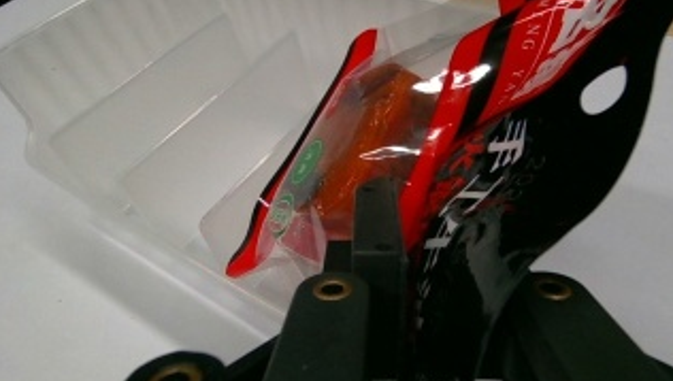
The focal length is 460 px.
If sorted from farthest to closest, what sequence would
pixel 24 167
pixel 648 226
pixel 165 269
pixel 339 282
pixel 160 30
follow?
1. pixel 24 167
2. pixel 160 30
3. pixel 165 269
4. pixel 648 226
5. pixel 339 282

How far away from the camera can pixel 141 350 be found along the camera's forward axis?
0.223 meters

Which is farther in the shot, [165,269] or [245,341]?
[165,269]

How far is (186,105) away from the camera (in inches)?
11.09

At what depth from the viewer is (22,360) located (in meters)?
0.231

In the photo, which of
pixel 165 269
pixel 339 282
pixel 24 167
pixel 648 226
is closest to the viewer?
pixel 339 282

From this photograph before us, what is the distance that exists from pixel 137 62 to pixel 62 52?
39 mm

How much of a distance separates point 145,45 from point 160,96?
0.039 meters

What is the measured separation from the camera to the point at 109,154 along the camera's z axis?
0.834 feet

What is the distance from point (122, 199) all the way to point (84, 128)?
0.046 m

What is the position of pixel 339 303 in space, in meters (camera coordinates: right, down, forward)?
(0.001, 0.016, 0.068)

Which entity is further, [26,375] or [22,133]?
[22,133]

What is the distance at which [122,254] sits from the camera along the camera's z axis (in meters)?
0.262

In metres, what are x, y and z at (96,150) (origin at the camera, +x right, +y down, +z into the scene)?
(-0.122, -0.021, 0.248)

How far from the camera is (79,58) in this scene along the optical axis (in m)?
0.257

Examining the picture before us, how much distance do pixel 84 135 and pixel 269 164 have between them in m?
0.104

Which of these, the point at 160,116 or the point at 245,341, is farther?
the point at 160,116

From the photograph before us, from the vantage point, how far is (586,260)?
0.692 feet

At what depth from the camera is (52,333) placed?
0.238 meters

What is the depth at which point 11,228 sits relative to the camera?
28.8 centimetres

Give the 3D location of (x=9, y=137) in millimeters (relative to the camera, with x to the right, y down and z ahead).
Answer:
(-230, -38, 346)

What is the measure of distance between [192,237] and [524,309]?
0.689 ft

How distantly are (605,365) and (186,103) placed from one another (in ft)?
0.877
